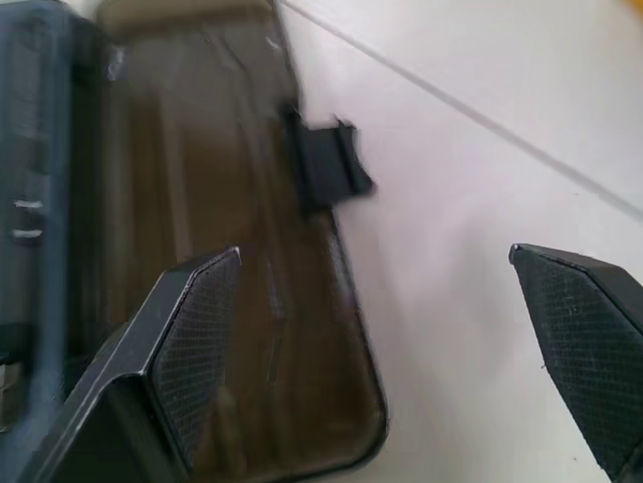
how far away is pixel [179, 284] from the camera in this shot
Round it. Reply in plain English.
Pixel [179, 284] lies at roughly 0.07m from the camera.
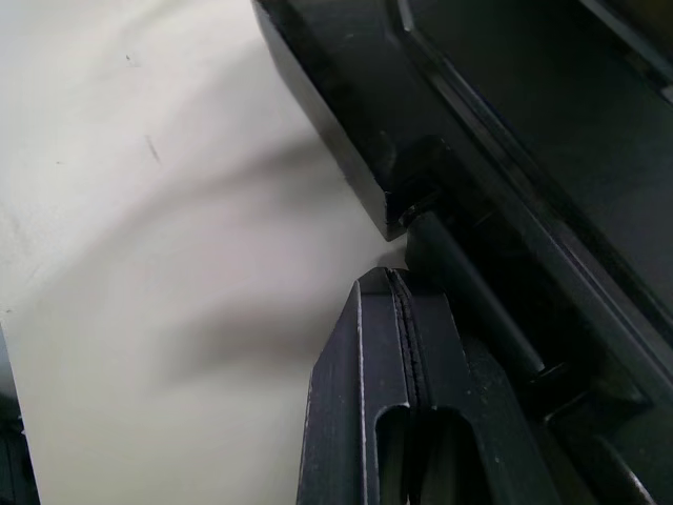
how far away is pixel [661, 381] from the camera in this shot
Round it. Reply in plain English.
Pixel [661, 381] lies at roughly 0.06m from the camera.
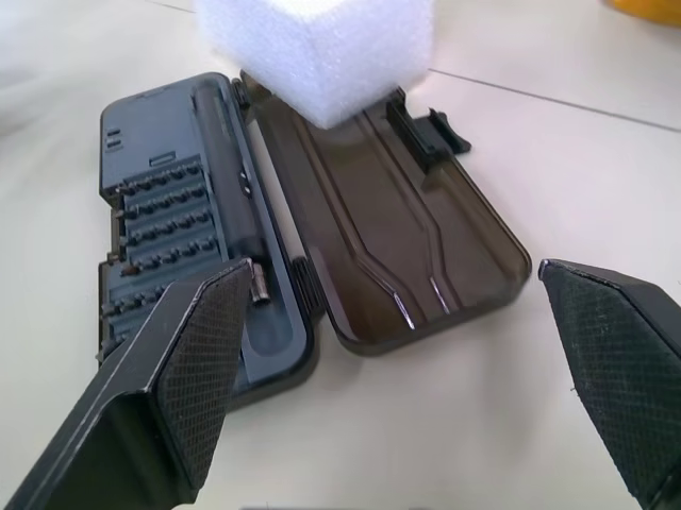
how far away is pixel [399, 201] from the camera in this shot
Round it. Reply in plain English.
Pixel [399, 201] lies at roughly 0.19m from the camera.
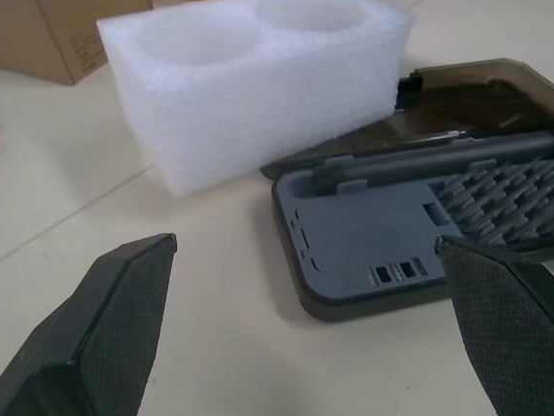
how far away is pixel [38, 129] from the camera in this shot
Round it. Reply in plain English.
Pixel [38, 129] lies at roughly 0.26m from the camera.
